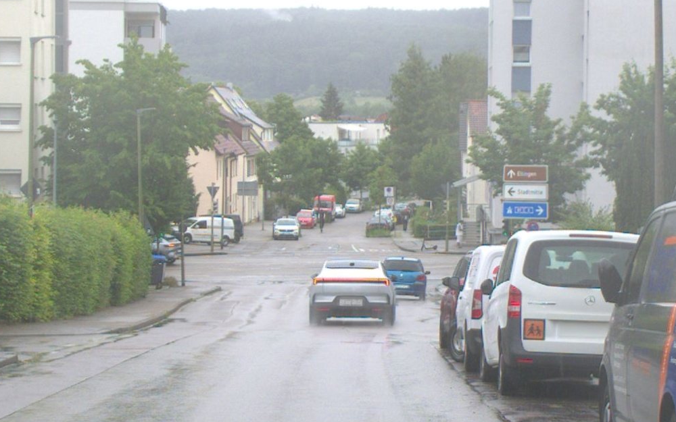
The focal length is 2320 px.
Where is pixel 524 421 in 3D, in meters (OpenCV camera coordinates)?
(2.09, 2.35, 25.99)

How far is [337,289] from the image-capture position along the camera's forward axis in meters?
53.0

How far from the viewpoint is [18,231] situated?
47.4 m

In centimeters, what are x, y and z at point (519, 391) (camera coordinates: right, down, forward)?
(211, 209, 2692)

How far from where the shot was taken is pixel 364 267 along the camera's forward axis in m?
53.6

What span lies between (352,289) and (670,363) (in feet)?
133

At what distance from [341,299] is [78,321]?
20.7 ft

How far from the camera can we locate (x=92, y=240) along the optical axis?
53430 mm

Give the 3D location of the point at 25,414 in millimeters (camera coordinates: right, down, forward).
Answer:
(-3063, 1980, 22572)

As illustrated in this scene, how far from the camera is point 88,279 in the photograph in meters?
53.5

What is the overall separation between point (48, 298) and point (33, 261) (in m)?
1.75

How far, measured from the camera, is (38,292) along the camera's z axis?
48.3m

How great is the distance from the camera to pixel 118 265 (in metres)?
57.8

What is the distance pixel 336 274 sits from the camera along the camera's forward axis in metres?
53.2

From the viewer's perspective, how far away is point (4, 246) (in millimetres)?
46952
